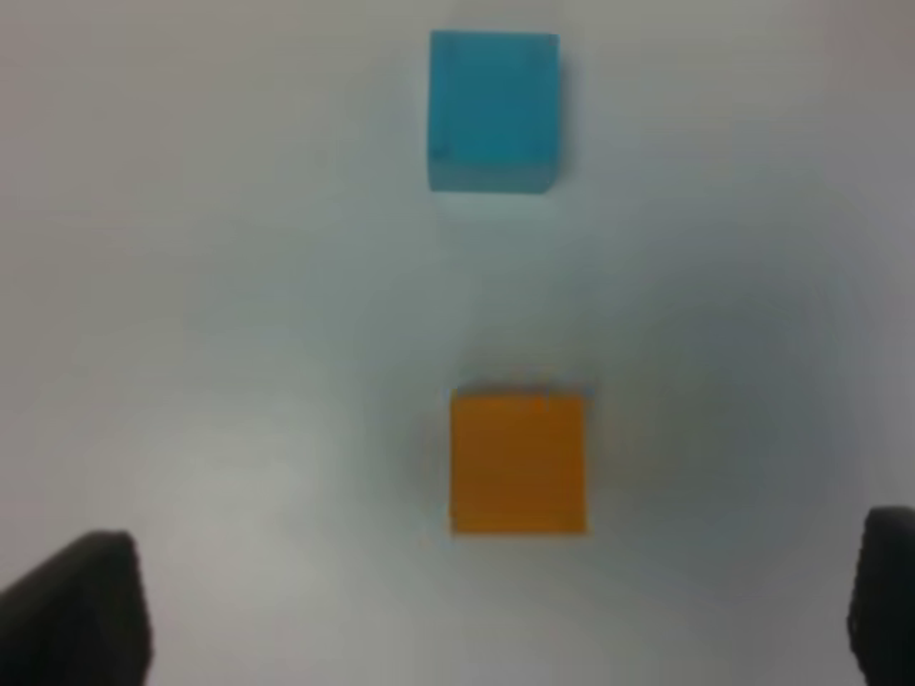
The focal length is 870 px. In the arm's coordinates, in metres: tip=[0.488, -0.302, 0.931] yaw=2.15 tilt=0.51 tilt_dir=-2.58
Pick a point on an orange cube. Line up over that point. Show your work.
Orange cube: pixel (518, 460)
Spot straight below the gripper: (448, 501)
Error right in the picture ≈ 0.020 m
Error up in the picture ≈ 0.012 m
Picture right, in the arm's axes = (cos(yaw), sin(yaw)) = (cos(2.15), sin(2.15)) = (-0.547, 0.837)
Picture up, in the arm's axes = (-sin(yaw), cos(yaw)) = (-0.837, -0.547)
Move = error right * picture right + error up * picture up = 0.020 * (-0.547, 0.837) + 0.012 * (-0.837, -0.547) = (-0.021, 0.010) m
New position = tip + move = (0.488, -0.302) + (-0.021, 0.010) = (0.467, -0.292) m
Length of the move = sqrt((-0.021)^2 + 0.010^2) = 0.023 m
Lined up before moving (within 0.02 m)? 0.023 >= 0.02, so no
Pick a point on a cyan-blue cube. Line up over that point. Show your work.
Cyan-blue cube: pixel (493, 109)
Spot straight below the gripper: (448, 501)
Error right in the picture ≈ 0.012 m
Error up in the picture ≈ 0.114 m
Picture right, in the arm's axes = (cos(yaw), sin(yaw)) = (cos(2.15), sin(2.15)) = (-0.547, 0.837)
Picture up, in the arm's axes = (-sin(yaw), cos(yaw)) = (-0.837, -0.547)
Move = error right * picture right + error up * picture up = 0.012 * (-0.547, 0.837) + 0.114 * (-0.837, -0.547) = (-0.102, -0.052) m
New position = tip + move = (0.488, -0.302) + (-0.102, -0.052) = (0.386, -0.354) m
Length of the move = sqrt((-0.102)^2 + (-0.052)^2) = 0.114 m
Lined up before moving (within 0.02 m)? 0.114 >= 0.02, so no
